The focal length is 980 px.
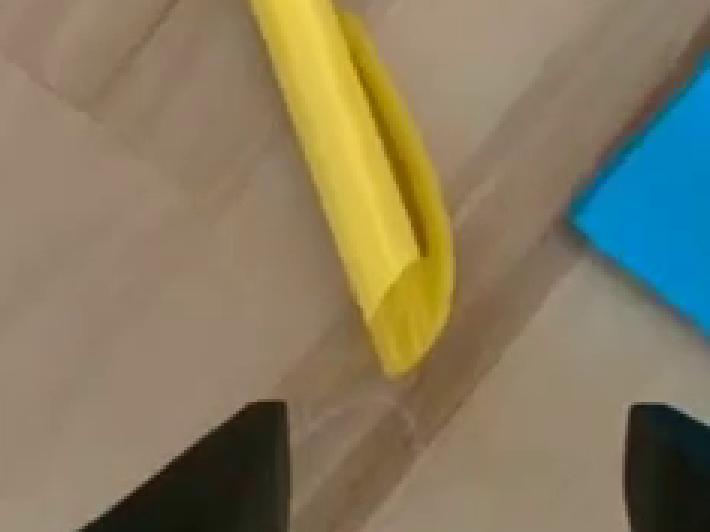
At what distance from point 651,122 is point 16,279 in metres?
0.096

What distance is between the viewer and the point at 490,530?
0.146 meters

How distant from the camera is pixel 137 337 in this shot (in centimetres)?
14.8

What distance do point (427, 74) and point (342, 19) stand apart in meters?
0.015

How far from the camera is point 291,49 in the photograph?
13.6 centimetres

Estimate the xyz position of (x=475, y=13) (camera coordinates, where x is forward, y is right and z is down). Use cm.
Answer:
(14.6, 1.8, -3.8)

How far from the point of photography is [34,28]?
5.83 inches

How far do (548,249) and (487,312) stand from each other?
0.043 ft

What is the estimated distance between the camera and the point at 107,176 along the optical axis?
0.148 meters

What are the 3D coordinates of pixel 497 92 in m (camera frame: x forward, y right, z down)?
(0.146, 0.021, -0.026)

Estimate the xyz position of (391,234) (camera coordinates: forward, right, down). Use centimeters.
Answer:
(13.3, 0.5, -0.4)

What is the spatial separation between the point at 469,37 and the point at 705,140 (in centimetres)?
3.8

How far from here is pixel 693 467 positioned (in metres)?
0.086

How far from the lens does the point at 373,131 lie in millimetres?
136

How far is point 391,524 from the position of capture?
14.7 centimetres

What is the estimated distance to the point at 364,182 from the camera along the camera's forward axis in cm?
13.3

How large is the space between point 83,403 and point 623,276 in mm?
84

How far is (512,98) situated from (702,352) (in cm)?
4.8
